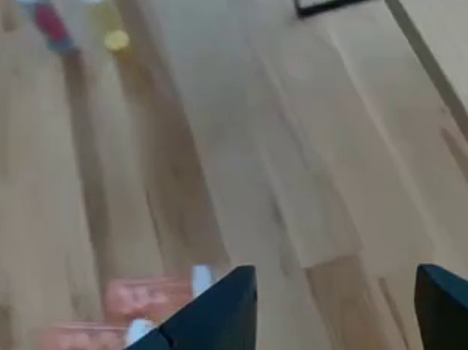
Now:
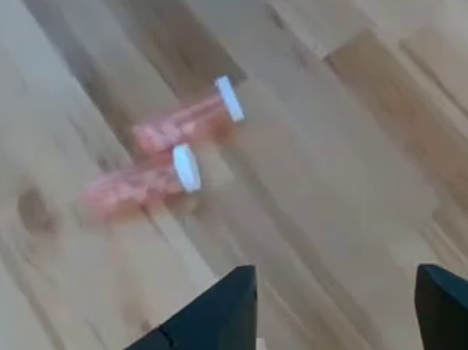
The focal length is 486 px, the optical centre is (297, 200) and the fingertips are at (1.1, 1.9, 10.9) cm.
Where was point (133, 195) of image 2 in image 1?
[86, 347]
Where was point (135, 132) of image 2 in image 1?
[111, 287]
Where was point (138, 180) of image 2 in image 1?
[96, 335]
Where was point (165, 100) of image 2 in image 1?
[150, 264]
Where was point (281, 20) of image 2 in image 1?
[279, 218]
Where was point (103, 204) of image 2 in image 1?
[58, 344]
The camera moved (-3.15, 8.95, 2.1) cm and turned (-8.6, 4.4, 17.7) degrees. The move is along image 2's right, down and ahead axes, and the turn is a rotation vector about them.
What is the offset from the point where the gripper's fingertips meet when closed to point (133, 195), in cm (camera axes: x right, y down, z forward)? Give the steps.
In image 1: (86, 347)
Lens distortion: small
Corrected for the turn = (86, 347) rotated by (8.6, -4.4, -17.7) degrees = (95, 336)
Shift in y = 336 − 195 = 141 px
Pixels from centre = 336 − 200 = 136 px
Depth = (focal length × move down − pixels from centre × move ahead) ÷ shift = (486 × 8.95 − 136 × 2.1) ÷ 141 = (4349.7 − 285.6) ÷ 141 = 4064.1 ÷ 141 = 28.8 cm
Right of the camera = (x − centre x) × depth ÷ focal length = (133 − 297) × 28.8 ÷ 486 = -9.7 cm
Down from the camera = (y − centre y) × depth ÷ focal length = (195 − 200) × 28.8 ÷ 486 = -0.3 cm
Offset = (right, down, depth) − fingertips = (-9.7, -0.3, 28.8) − (1.1, 1.9, 10.9) = (-10.8, -2.2, 17.9) cm
Would the fingertips close on that exact spot? no
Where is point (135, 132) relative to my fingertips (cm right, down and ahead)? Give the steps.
In image 1: (111, 287)
Lens distortion: small
Corrected for the turn = (111, 287) rotated by (8.6, -4.4, -17.7) degrees = (97, 274)
Shift in y = 274 − 132 = 142 px
Pixels from centre = 274 − 200 = 74 px
Depth = (focal length × move down − pixels from centre × move ahead) ÷ shift = (486 × 8.95 − 74 × 2.1) ÷ 142 = (4349.7 − 155.4) ÷ 142 = 4194.3 ÷ 142 = 29.5 cm
Right of the camera = (x − centre x) × depth ÷ focal length = (135 − 297) × 29.5 ÷ 486 = -9.8 cm
Down from the camera = (y − centre y) × depth ÷ focal length = (132 − 200) × 29.5 ÷ 486 = -4.1 cm
Offset = (right, down, depth) − fingertips = (-9.8, -4.1, 29.5) − (1.1, 1.9, 10.9) = (-10.9, -6.0, 18.6) cm
Would the fingertips close on that exact spot? no
